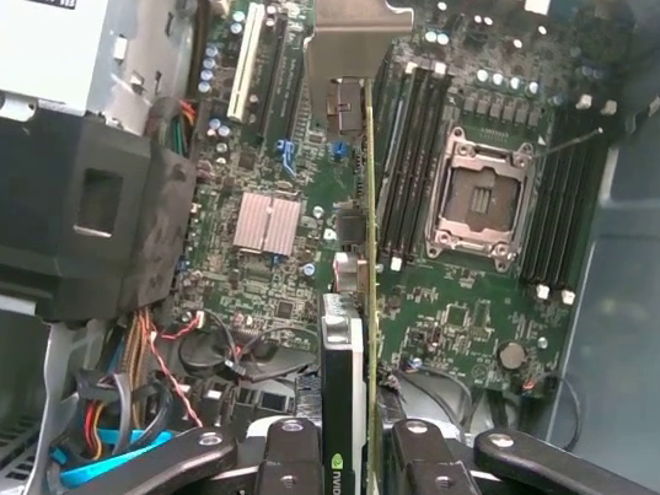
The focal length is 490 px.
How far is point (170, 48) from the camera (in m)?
0.318
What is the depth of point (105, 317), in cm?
25.3
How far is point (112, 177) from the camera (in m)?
0.239
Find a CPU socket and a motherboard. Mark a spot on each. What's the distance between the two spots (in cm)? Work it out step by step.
CPU socket: pixel (483, 183), depth ~ 37.4 cm
Motherboard: pixel (497, 106), depth ~ 37.0 cm
Offset across the image ~ 6.0 cm
Depth offset = 37.4 - 37.0 = 0.4 cm
Distance = sqrt(offset across the image**2 + depth offset**2) = sqrt(6.0**2 + 0.4**2) = 6.0 cm
